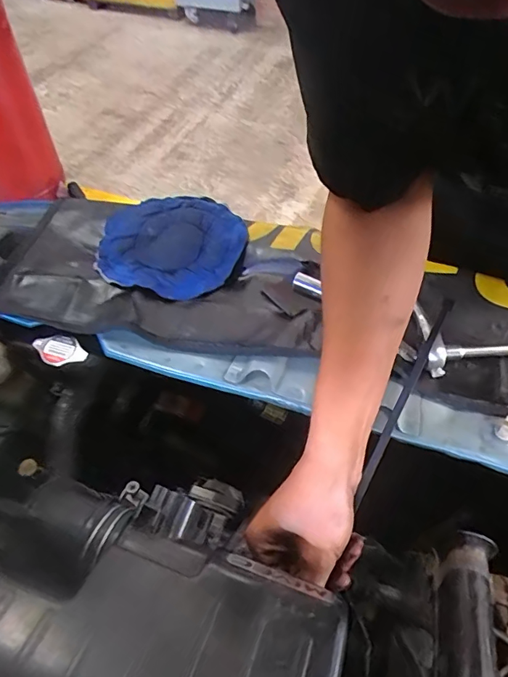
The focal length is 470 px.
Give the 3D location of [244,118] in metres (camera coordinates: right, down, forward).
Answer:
(-0.045, -1.024, 2.206)

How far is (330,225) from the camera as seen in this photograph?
1.289ft

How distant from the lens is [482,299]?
1.800 feet

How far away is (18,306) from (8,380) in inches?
4.34

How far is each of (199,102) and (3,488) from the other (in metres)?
2.26

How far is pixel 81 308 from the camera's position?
21.40 inches

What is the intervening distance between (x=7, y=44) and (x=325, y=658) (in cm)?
190.4

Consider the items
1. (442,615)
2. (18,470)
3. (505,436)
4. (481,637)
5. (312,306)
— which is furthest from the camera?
(18,470)

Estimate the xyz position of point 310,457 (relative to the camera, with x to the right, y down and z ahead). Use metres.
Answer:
(0.044, 0.092, 0.368)

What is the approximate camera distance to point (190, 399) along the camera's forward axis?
0.59m

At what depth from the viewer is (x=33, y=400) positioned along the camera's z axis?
24.16 inches

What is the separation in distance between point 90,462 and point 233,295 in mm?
256

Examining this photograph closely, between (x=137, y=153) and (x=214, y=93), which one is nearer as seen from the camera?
(x=137, y=153)

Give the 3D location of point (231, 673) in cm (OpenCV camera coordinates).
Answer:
(-1.3, 19.3, 27.3)

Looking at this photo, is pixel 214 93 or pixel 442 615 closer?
pixel 442 615

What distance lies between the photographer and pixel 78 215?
25.61 inches

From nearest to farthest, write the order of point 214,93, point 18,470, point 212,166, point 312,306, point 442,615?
point 442,615
point 312,306
point 18,470
point 212,166
point 214,93

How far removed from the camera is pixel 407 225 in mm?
379

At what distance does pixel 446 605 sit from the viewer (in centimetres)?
37.6

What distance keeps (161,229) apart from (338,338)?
32.6 centimetres

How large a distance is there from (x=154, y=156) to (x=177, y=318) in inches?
69.00

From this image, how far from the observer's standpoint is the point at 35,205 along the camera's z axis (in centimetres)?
66.2

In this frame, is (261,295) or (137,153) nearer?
(261,295)
